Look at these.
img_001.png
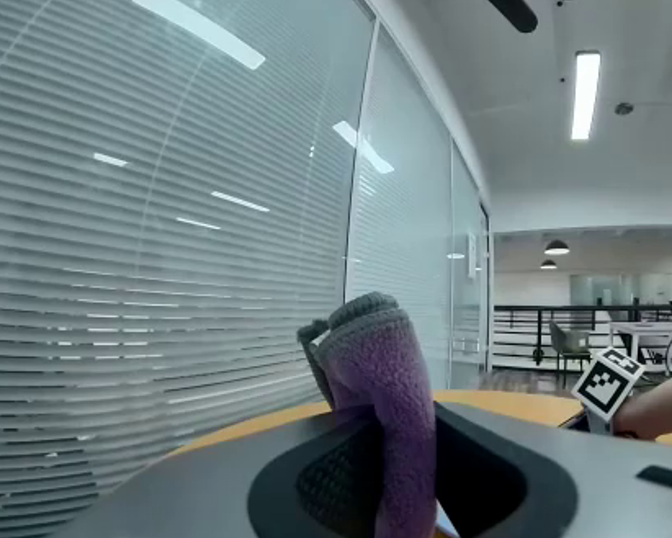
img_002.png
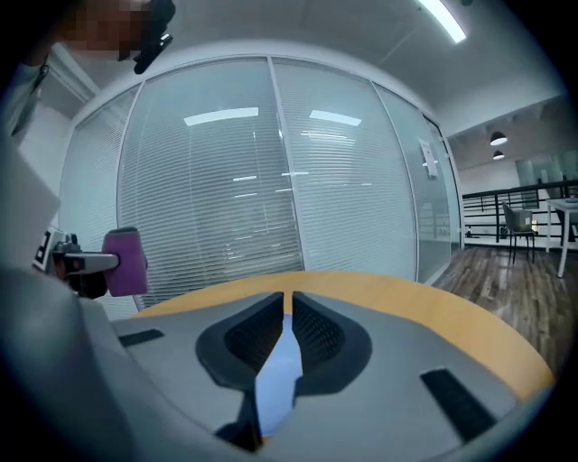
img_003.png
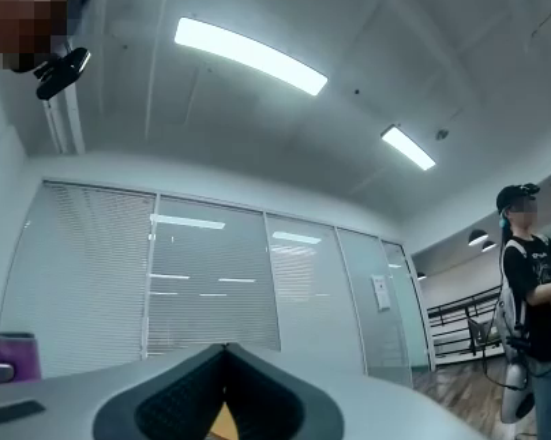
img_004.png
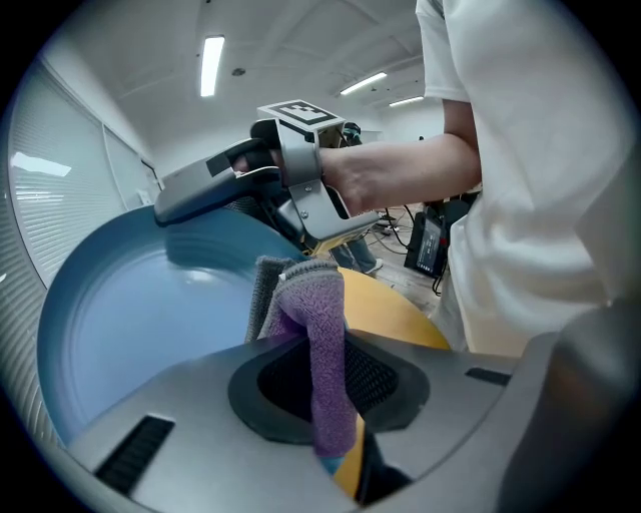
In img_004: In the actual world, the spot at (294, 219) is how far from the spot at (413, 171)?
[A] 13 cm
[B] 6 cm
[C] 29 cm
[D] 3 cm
[A] 13 cm
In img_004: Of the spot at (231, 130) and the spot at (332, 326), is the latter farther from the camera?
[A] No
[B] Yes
[A] No
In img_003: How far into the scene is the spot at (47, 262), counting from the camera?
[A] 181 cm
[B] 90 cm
[B] 90 cm
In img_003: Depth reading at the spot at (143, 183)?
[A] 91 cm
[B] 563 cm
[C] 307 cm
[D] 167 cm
[D] 167 cm
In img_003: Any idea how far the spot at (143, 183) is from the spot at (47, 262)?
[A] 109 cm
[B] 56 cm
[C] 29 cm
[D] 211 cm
[A] 109 cm
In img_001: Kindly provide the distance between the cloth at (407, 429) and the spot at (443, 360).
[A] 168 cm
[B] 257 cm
[A] 168 cm
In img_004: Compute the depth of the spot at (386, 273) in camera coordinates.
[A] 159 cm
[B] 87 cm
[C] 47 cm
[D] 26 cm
[A] 159 cm
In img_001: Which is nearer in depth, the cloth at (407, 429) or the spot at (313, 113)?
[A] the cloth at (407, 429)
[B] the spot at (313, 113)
[A] the cloth at (407, 429)
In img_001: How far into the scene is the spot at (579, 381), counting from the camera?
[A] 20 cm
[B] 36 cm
[A] 20 cm
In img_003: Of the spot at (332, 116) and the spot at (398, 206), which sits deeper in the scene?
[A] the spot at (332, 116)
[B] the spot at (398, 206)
[B] the spot at (398, 206)
